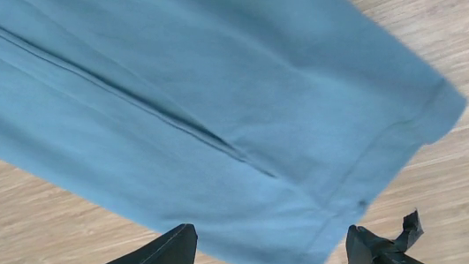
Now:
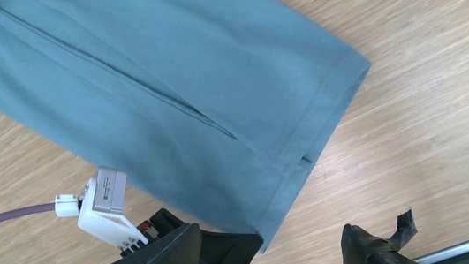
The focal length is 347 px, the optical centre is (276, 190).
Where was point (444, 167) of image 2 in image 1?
[467, 233]
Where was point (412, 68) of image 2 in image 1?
[463, 129]
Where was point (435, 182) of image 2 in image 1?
[453, 245]
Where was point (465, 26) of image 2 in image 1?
out of view
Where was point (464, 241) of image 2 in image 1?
out of view
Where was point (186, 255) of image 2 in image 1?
on the gripper
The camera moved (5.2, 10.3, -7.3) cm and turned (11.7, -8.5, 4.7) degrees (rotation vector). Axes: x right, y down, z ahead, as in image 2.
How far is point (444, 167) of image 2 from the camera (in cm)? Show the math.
Same point in image 1: (467, 233)
Lens distortion: small
With the camera's turn undone = (467, 233) rotated by (-11.7, 8.5, -4.7) degrees = (559, 296)
Shift in y = 296 − 167 = 129 px
Pixels from centre = 296 − 190 = 106 px
Depth = (focal length × move down − pixels from centre × move ahead) / shift = (347 × 10.3 − 106 × (-7.3)) / 129 = (3574.1 − (-773.8)) / 129 = 4347.9 / 129 = 33.7 cm
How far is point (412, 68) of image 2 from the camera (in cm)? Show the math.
Same point in image 1: (463, 129)
Lens distortion: small
With the camera's turn undone = (463, 129) rotated by (-11.7, 8.5, -4.7) degrees = (528, 180)
Shift in x = 528 − 412 = 116 px
Pixels from centre = 528 − 276 = 252 px
Depth = (focal length × move right − pixels from centre × move ahead) / shift = (347 × 5.2 − 252 × (-7.3)) / 116 = (1804.4 − (-1839.6)) / 116 = 3644 / 116 = 31.4 cm
